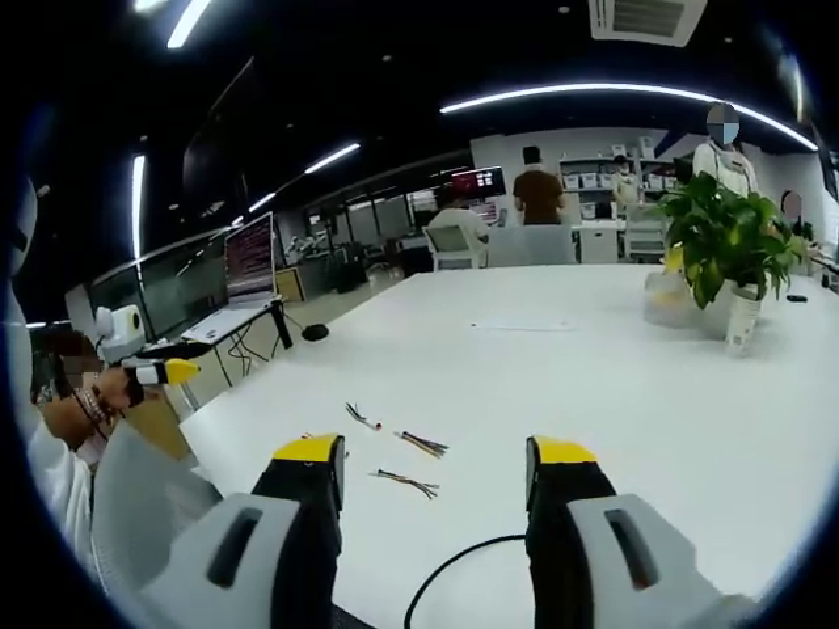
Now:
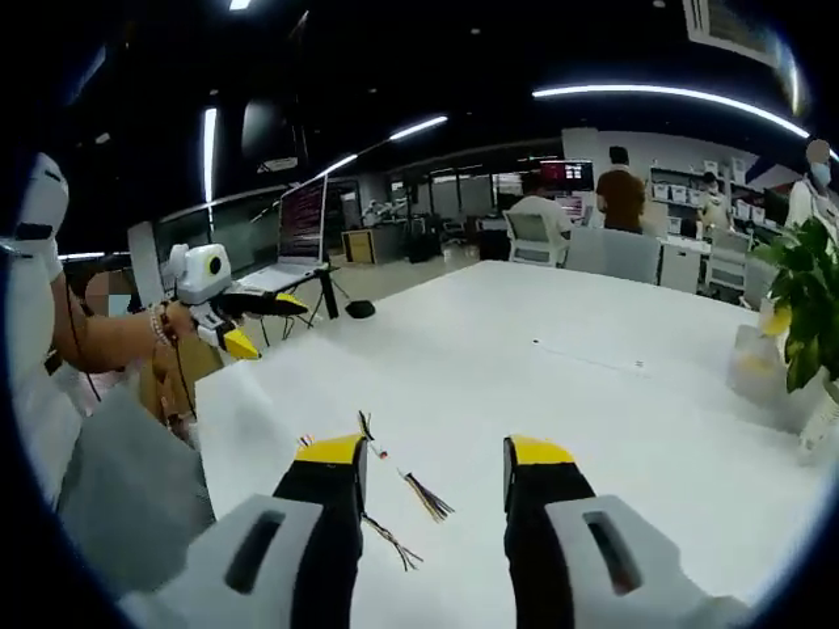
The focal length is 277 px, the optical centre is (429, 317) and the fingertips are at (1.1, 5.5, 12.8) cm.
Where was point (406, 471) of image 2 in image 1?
[401, 430]
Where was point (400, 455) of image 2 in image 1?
[392, 422]
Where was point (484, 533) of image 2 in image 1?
[481, 465]
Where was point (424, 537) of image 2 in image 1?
[432, 472]
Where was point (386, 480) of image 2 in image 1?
[384, 443]
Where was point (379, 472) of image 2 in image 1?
[378, 439]
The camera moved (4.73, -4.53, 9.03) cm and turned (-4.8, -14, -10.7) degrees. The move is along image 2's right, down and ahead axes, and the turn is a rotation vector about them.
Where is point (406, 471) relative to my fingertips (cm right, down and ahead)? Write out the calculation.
Match in image 1: (401, 430)
Lens distortion: too large to triangulate
Depth by eye ≈ 27.3 cm
Right of the camera ≈ -2.5 cm
Down from the camera ≈ 17.1 cm
Offset = (right, down, depth) - fingertips = (-2.5, 17.1, 27.3) - (1.1, 5.5, 12.8) = (-3.6, 11.6, 14.5) cm
If I closed now, would that point be between the fingertips? no
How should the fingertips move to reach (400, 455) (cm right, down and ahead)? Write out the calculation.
Match in image 1: (392, 422)
Lens distortion: too large to triangulate
Depth by eye ≈ 29.7 cm
Right of the camera ≈ -3.4 cm
Down from the camera ≈ 16.3 cm
Offset = (right, down, depth) - fingertips = (-3.4, 16.3, 29.7) - (1.1, 5.5, 12.8) = (-4.5, 10.8, 16.9) cm
If I closed now, would that point be between the fingertips? no
